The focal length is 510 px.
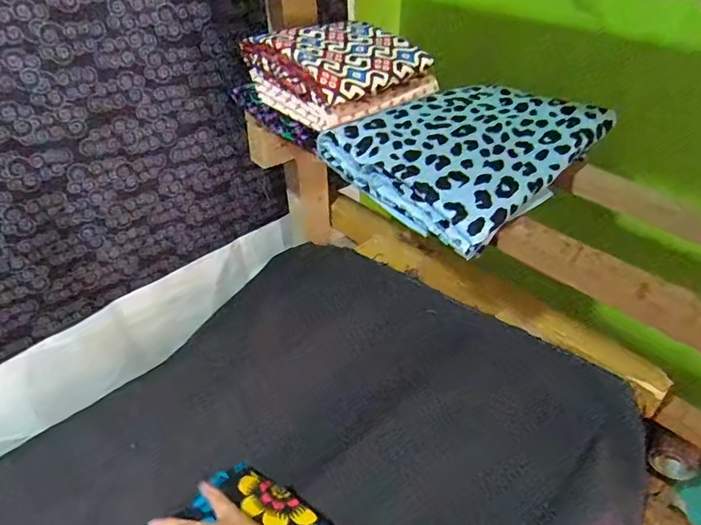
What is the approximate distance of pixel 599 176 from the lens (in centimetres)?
51.4

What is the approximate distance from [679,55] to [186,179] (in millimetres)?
638

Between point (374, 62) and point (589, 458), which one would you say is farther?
point (374, 62)

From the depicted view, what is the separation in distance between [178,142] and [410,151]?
0.368 meters

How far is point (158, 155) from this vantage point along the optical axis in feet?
2.255

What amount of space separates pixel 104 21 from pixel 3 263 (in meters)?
0.306

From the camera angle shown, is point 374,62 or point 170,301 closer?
point 374,62

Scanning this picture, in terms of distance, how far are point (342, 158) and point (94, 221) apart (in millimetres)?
369

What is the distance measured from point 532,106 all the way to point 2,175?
1.976ft

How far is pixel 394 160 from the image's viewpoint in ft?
1.566

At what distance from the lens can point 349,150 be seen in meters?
0.497

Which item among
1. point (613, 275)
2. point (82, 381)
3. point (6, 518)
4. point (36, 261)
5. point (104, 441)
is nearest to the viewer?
point (613, 275)

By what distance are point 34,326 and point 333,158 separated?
0.464m

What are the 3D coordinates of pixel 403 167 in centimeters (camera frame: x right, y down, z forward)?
(5.0, -8.9, 47.2)

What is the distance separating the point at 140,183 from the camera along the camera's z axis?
2.249 feet

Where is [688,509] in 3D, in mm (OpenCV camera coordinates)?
(497, 363, 732)

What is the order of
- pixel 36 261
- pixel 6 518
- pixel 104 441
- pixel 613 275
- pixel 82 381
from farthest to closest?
pixel 82 381 → pixel 36 261 → pixel 104 441 → pixel 6 518 → pixel 613 275

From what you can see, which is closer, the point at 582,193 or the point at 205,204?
the point at 582,193

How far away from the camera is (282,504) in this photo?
46.0 cm

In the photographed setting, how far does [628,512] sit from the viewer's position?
48.7 cm

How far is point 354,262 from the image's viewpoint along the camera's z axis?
73.8 cm

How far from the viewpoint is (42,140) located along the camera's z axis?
1.901ft

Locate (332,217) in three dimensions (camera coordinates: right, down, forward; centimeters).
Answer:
(-3.0, -7.8, 86.2)
